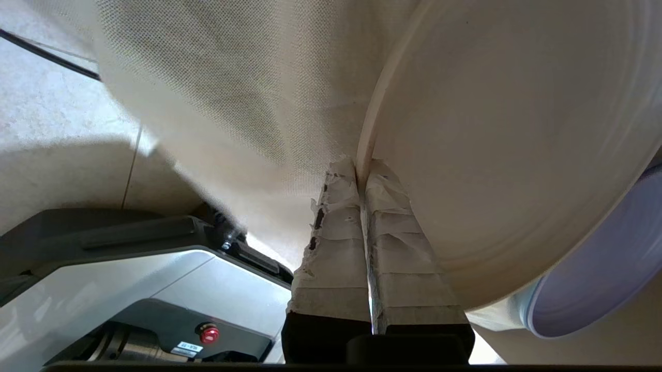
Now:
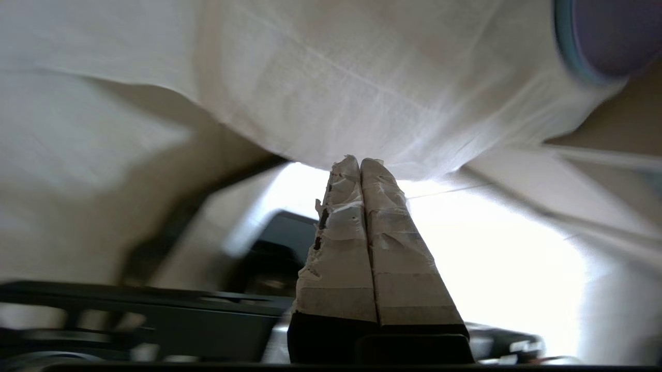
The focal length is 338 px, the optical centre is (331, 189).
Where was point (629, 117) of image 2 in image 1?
[543, 347]
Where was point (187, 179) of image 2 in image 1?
[64, 181]
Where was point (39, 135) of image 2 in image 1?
out of view
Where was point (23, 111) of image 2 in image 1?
out of view
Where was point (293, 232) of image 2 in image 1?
[155, 316]
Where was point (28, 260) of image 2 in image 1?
out of view
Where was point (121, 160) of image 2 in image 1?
out of view
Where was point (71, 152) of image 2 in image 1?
out of view
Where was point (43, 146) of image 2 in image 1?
out of view
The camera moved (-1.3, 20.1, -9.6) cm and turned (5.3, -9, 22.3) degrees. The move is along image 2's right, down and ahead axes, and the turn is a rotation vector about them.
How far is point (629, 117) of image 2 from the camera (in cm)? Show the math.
In image 1: (543, 347)
Lens distortion: small
With the camera's turn undone = (543, 347) rotated by (-5.3, 9, -22.3) degrees = (698, 289)
Shift in y = 289 - 117 = 172 px
Pixels from centre = 289 - 189 = 100 px
Depth = (focal length * move down - pixels from centre * move ahead) / shift = (338 * 20.1 - 100 * (-9.6)) / 172 = (6793.8 - (-960)) / 172 = 7753.8 / 172 = 45.1 cm
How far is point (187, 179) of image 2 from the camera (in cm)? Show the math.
In image 1: (64, 181)
Lens distortion: small
With the camera's turn undone = (64, 181) rotated by (-5.3, 9, -22.3) degrees = (158, 295)
Shift in y = 295 - 179 = 116 px
Pixels from centre = 295 - 189 = 106 px
Depth = (focal length * move down - pixels from centre * move ahead) / shift = (338 * 20.1 - 106 * (-9.6)) / 116 = (6793.8 - (-1017.6)) / 116 = 7811.4 / 116 = 67.3 cm
